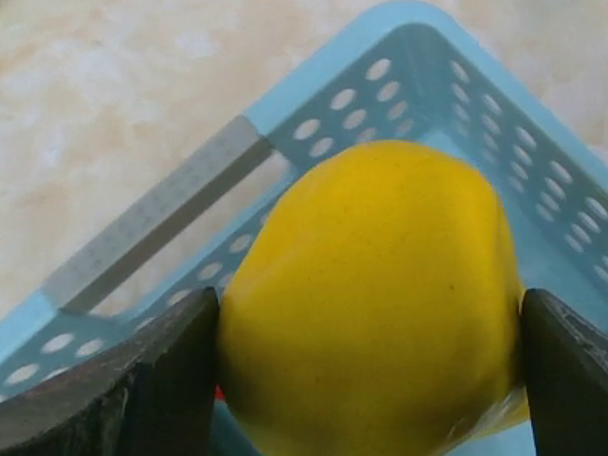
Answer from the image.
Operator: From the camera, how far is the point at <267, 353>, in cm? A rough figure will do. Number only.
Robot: 12
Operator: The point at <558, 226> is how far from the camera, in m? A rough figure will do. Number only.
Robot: 0.23
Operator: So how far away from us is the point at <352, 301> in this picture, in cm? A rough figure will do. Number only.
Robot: 12
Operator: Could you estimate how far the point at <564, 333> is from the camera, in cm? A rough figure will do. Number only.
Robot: 11
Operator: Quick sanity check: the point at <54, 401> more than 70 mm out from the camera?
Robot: Yep
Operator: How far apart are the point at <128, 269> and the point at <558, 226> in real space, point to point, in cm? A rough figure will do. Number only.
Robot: 14
